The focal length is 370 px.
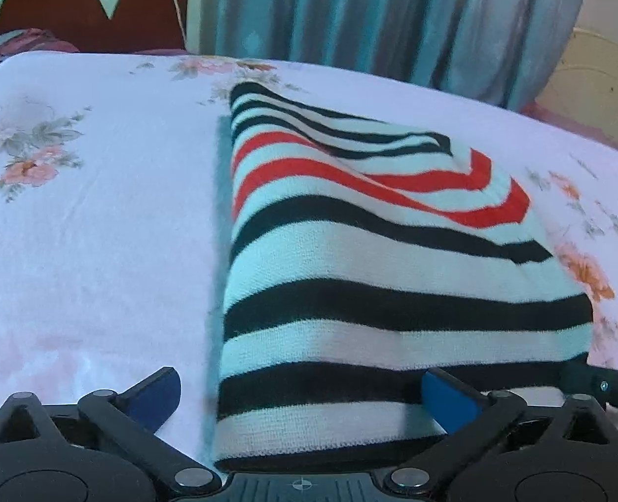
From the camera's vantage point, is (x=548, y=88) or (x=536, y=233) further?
(x=548, y=88)

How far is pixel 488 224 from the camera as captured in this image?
0.230m

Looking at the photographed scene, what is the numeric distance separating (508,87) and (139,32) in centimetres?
158.2

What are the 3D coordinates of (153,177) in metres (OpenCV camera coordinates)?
(-0.113, -0.055, 0.249)

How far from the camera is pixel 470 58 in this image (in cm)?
128.6

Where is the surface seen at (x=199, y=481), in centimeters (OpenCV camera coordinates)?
(-2.1, 4.3, 5.7)

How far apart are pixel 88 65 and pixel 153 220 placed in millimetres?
328

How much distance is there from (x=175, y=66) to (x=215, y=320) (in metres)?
0.371

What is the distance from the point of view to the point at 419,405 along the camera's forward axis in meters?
0.135

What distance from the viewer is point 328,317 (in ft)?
0.479

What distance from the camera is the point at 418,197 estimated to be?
24.1 centimetres

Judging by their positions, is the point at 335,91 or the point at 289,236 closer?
the point at 289,236

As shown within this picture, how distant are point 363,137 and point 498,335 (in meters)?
0.196

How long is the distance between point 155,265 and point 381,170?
16.7 centimetres

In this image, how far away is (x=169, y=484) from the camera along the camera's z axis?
0.184ft

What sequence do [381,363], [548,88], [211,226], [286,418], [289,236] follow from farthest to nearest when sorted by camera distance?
[548,88] > [211,226] > [289,236] > [381,363] > [286,418]

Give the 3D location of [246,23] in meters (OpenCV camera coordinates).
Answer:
(-0.236, -0.893, 1.236)

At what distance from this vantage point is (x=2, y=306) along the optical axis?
0.520 feet

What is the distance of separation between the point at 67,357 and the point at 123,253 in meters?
0.071

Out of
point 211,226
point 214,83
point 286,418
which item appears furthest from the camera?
point 214,83

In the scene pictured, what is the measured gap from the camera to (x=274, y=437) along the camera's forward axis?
118 millimetres

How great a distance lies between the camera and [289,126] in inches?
10.37

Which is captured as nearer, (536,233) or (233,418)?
(233,418)
